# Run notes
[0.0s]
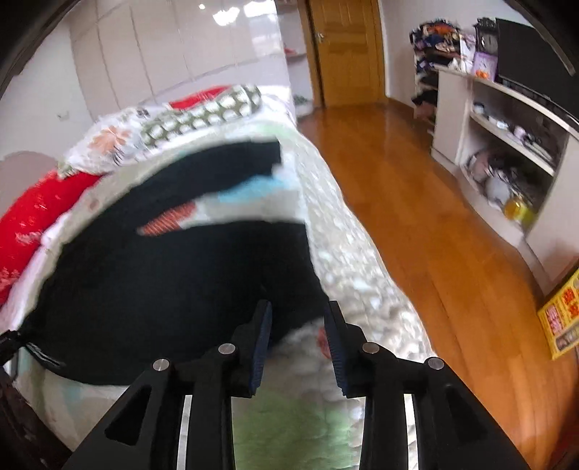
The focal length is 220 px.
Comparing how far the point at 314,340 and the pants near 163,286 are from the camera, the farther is the pants near 163,286.
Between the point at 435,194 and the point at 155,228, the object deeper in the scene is the point at 435,194.
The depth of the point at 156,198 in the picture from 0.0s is 28.8 cm.
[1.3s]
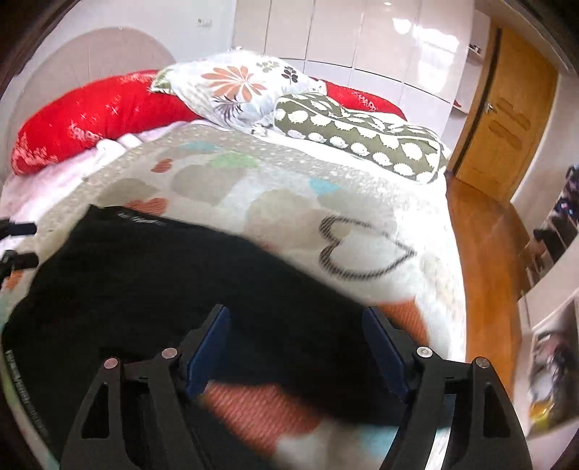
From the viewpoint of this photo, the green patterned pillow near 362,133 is 40.6 cm away.
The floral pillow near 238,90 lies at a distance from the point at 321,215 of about 46.5 cm.
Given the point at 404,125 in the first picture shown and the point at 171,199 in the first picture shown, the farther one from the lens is the point at 404,125 in the first picture shown.
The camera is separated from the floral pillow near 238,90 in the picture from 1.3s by 47.6 cm.
